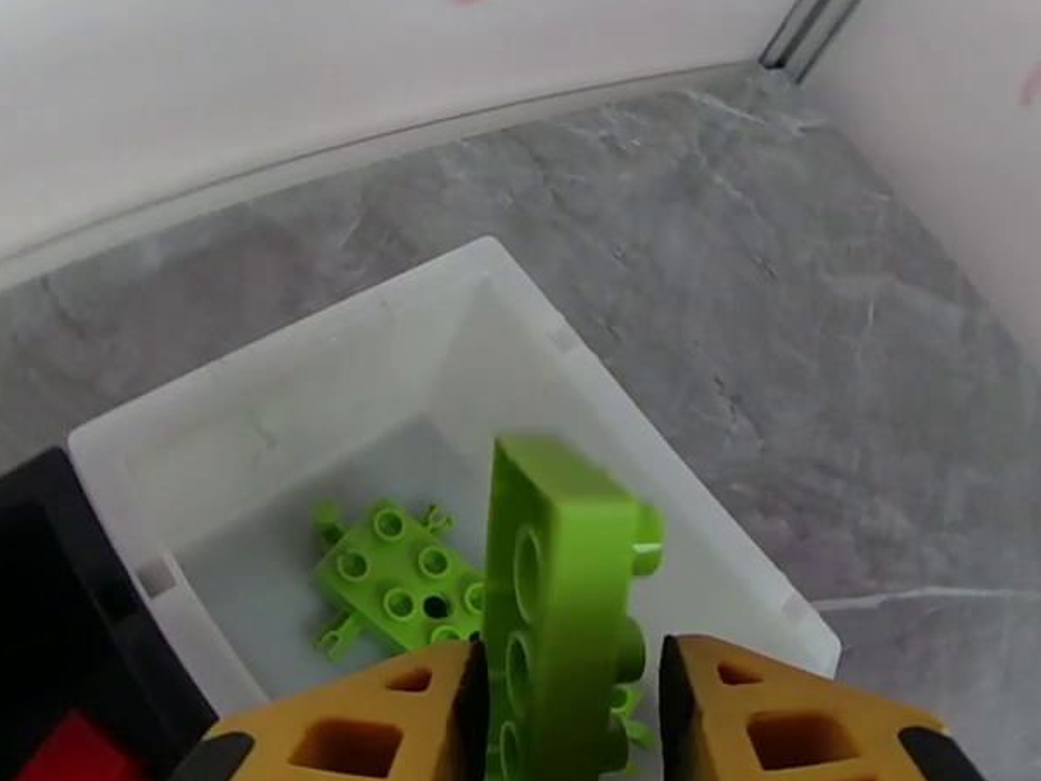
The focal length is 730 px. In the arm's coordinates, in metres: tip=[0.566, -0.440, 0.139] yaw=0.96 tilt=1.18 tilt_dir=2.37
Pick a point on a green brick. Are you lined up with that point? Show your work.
Green brick: at (562, 571)
Spot straight below the gripper: (594, 662)
Gap right in the picture ≈ -0.016 m
Gap up in the picture ≈ 0.004 m
Picture right, in the arm's axes = (cos(yaw), sin(yaw)) = (cos(0.96), sin(0.96)) = (0.574, 0.819)
Picture up, in the arm's axes = (-sin(yaw), cos(yaw)) = (-0.819, 0.574)
Move = gap right · picture right + gap up · picture up = -0.016 · (0.574, 0.819) + 0.004 · (-0.819, 0.574) = (-0.012, -0.011) m
New position = tip + move = (0.566, -0.440) + (-0.012, -0.011) = (0.554, -0.451) m
Length of the move = √((-0.012)² + (-0.011)²) = 0.016 m
Lined up (within 0.02 m)? 0.016 < 0.02, so yes
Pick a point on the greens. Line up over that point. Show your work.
Greens: at (400, 581)
Spot straight below the gripper: (594, 662)
Gap right in the picture ≈ -0.013 m
Gap up in the picture ≈ 0.037 m
Picture right, in the arm's axes = (cos(yaw), sin(yaw)) = (cos(0.96), sin(0.96)) = (0.574, 0.819)
Picture up, in the arm's axes = (-sin(yaw), cos(yaw)) = (-0.819, 0.574)
Move = gap right · picture right + gap up · picture up = -0.013 · (0.574, 0.819) + 0.037 · (-0.819, 0.574) = (-0.038, 0.011) m
New position = tip + move = (0.566, -0.440) + (-0.038, 0.011) = (0.528, -0.429) m
Length of the move = √((-0.038)² + 0.011²) = 0.040 m
Lined up before moving (within 0.02 m)? 0.040 ≥ 0.02, so no
